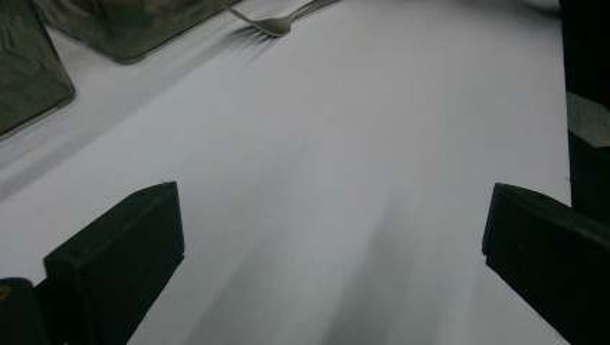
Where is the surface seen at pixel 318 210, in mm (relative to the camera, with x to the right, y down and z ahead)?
(6, 18, 151)

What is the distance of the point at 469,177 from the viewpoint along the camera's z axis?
0.179 meters

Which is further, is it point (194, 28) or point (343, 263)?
point (194, 28)

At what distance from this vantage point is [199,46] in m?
0.214

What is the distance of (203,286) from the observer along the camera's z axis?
122 mm

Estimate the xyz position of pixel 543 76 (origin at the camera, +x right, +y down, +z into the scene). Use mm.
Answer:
(201, -81, 261)

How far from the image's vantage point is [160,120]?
0.170 meters

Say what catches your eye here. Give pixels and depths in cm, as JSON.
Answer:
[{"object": "fork", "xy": [278, 22], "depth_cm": 24.5}]

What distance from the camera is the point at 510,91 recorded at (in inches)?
9.44

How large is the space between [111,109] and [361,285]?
15.7 centimetres

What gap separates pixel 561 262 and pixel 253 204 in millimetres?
114

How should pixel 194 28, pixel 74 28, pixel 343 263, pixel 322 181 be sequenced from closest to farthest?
pixel 343 263, pixel 322 181, pixel 74 28, pixel 194 28

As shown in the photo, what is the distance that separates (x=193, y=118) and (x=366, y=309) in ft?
0.431

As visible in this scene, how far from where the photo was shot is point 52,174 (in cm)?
14.1

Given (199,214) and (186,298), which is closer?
(186,298)

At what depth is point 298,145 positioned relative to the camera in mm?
174

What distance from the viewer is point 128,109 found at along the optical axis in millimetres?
171

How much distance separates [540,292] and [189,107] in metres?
0.174
